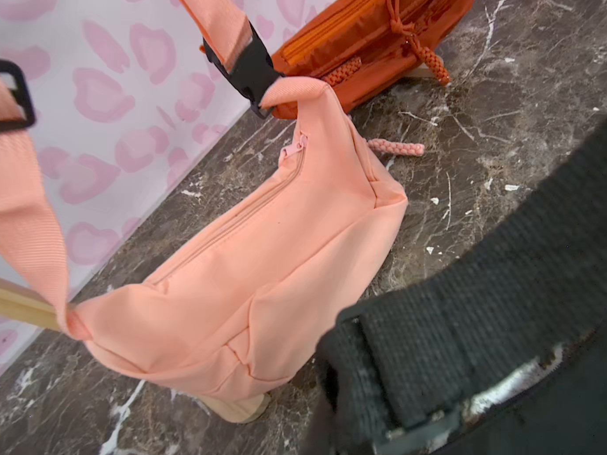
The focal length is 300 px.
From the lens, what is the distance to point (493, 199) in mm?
258

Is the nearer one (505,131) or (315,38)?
(505,131)

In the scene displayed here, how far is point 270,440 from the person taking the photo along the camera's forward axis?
0.757 feet

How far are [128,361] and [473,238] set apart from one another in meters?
0.27

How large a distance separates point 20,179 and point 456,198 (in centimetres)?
30.3

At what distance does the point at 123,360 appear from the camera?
184 millimetres

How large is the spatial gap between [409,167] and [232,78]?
0.19 m

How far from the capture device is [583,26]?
0.33m

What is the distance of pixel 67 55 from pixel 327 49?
11.64 inches

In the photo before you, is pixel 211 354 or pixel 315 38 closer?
pixel 211 354

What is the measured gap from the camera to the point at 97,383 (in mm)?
326

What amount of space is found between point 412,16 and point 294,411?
0.41 metres

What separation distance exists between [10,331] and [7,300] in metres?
0.32

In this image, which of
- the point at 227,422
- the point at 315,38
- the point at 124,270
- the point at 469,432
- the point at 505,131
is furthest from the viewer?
the point at 124,270

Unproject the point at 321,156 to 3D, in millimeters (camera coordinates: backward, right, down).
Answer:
(-299, 20, -67)

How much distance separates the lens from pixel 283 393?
0.804ft

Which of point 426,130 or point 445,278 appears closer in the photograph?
point 445,278

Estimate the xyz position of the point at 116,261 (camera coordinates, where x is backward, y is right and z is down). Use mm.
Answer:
(-421, -243, 42)

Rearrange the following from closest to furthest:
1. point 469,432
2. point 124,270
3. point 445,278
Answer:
point 445,278 < point 469,432 < point 124,270

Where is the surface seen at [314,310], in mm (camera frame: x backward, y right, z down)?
(-220, 10, 58)

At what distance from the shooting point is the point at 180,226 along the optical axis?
0.41 m

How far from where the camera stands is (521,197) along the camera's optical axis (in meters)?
0.25

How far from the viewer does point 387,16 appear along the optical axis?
1.101 ft
